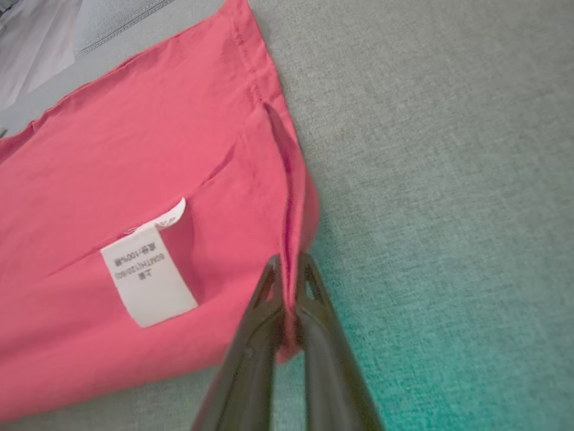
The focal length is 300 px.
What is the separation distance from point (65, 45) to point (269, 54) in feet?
6.687

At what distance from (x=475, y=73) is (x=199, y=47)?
171 mm

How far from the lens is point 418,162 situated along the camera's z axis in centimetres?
12.8

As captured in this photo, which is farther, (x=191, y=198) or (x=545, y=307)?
(x=191, y=198)

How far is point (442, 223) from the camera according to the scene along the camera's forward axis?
115 millimetres

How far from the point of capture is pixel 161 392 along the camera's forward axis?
12.2 centimetres

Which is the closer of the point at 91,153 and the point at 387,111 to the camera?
the point at 387,111

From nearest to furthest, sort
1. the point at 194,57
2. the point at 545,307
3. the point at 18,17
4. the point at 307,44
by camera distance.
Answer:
the point at 545,307 < the point at 307,44 < the point at 194,57 < the point at 18,17

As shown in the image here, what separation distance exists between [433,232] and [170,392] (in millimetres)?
129

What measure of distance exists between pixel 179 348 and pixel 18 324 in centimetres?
10.1

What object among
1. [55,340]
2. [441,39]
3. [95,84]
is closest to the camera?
[55,340]

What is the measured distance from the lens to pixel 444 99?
137mm

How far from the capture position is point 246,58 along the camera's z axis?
18.5cm

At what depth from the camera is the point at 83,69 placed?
0.288 metres

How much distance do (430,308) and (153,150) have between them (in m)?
0.167

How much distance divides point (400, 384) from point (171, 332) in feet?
0.285

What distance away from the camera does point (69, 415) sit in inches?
5.19

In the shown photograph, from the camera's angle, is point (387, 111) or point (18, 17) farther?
point (18, 17)

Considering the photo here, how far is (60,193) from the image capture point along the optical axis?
189mm

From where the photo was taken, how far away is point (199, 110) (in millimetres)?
180

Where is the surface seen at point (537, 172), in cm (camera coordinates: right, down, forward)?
(9.6, -1.6, 11.2)

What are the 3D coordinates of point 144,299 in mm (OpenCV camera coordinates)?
(-54, 32, 109)

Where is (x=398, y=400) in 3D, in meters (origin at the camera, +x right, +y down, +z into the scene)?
(0.039, 0.065, 0.097)
